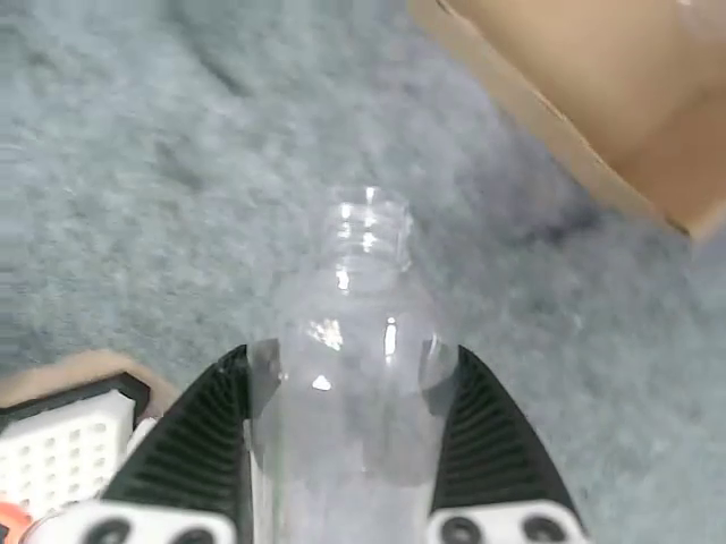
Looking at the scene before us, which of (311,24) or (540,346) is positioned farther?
(540,346)

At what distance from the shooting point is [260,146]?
18.2 centimetres

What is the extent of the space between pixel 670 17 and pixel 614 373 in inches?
5.54

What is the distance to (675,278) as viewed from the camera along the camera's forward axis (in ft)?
0.687

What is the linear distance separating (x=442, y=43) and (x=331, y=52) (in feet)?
0.123

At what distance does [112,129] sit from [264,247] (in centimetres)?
6.6

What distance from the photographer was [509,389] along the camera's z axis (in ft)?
0.740

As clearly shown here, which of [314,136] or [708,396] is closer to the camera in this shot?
[314,136]

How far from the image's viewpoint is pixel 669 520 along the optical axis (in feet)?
0.851

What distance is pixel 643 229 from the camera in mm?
201

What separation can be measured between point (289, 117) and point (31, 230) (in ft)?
0.344

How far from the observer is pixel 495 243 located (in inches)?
7.89

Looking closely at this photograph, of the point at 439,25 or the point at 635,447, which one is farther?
the point at 635,447

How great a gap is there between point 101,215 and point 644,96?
0.201 meters

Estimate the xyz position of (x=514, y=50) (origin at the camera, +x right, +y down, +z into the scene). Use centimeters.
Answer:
(4.9, -7.7, 17.7)

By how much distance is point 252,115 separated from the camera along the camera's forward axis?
0.585 feet

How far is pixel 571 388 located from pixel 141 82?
0.686 feet

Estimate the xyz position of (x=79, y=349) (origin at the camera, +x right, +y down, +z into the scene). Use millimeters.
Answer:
(-118, 31, 206)

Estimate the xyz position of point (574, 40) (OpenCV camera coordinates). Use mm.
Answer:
(69, -80, 177)

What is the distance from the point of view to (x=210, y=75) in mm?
174

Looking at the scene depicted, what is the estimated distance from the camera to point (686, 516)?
0.848 ft
